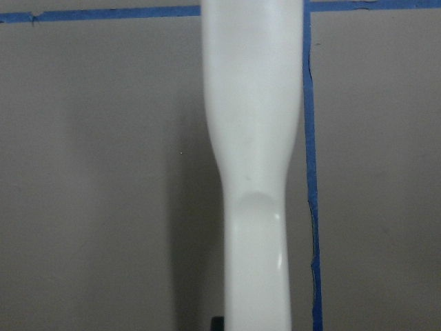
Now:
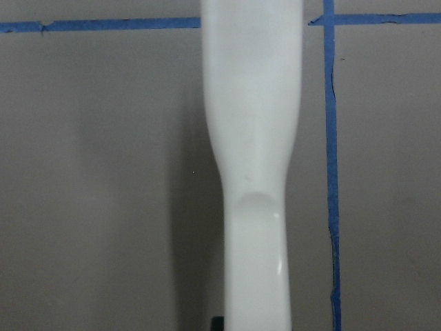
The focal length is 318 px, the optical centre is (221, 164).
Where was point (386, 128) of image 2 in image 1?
[359, 108]
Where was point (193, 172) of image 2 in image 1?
[181, 153]
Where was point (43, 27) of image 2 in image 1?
[33, 17]
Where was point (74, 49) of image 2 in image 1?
[64, 38]
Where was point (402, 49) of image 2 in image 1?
[374, 34]
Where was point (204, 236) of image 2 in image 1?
[193, 213]
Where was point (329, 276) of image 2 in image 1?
[309, 246]
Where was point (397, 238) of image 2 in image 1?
[371, 210]
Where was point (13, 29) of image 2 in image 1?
[4, 20]
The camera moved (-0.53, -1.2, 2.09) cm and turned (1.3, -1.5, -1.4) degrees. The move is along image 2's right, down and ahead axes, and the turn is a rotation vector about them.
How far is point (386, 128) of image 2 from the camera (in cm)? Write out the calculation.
Match in image 1: (359, 108)
Lens distortion: small
Without the rotation = (359, 108) rotated by (-1.3, 1.5, 1.4) degrees = (370, 118)
Disparity in x = 370 - 386 = -16 px
Pixels from centre = 370 - 221 = 149 px
Depth = (focal length * move right - pixels from centre * move ahead) / disparity = (318 * (-0.53) - 149 * 2.09) / (-16) = (-168.54 - 311.41) / (-16) = -479.95 / (-16) = 30.0 cm
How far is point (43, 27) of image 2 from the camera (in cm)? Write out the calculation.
Match in image 1: (33, 17)
Lens distortion: small
Without the rotation = (33, 17) rotated by (-1.3, 1.5, 1.4) degrees = (49, 23)
Disparity in x = 49 - 43 = 6 px, too small to triangulate
Depth: about 29.8 cm
